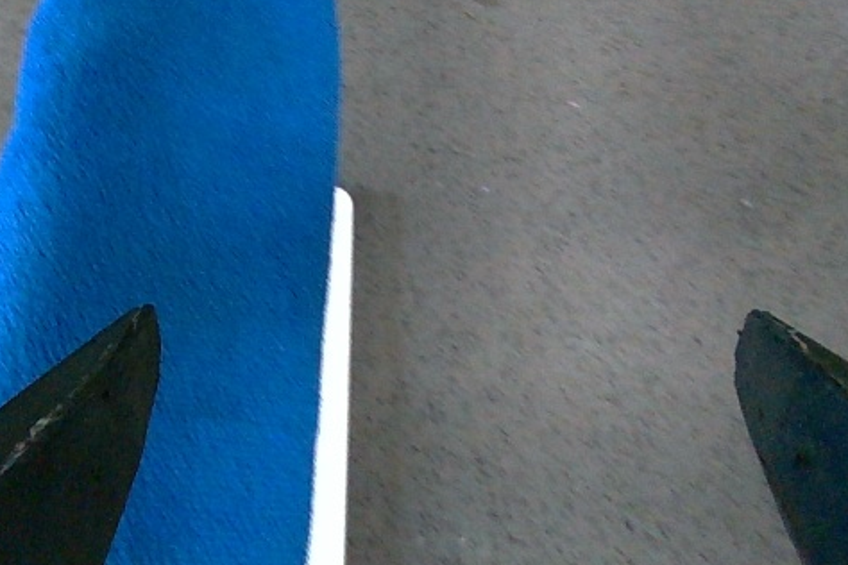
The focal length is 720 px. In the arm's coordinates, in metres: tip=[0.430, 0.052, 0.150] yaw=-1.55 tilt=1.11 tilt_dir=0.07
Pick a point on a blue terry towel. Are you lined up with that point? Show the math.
Blue terry towel: at (167, 168)
Where the gripper would land, going straight down: (441, 546)
Offset right in the image ~ -0.082 m
Offset up in the image ~ 0.091 m
Image right, in the arm's axes = (cos(yaw), sin(yaw)) = (cos(-1.55), sin(-1.55)) = (0.021, -1.000)
Image up, in the arm's axes = (-sin(yaw), cos(yaw)) = (1.000, 0.021)
Move = offset right * image right + offset up * image up = -0.082 * (0.021, -1.000) + 0.091 * (1.000, 0.021) = (0.089, 0.084) m
Target = tip + move = (0.430, 0.052) + (0.089, 0.084) = (0.519, 0.136) m
Length of the move = sqrt(0.089**2 + 0.084**2) = 0.122 m
Lined up (within 0.02 m)? 0.122 >= 0.02, so no
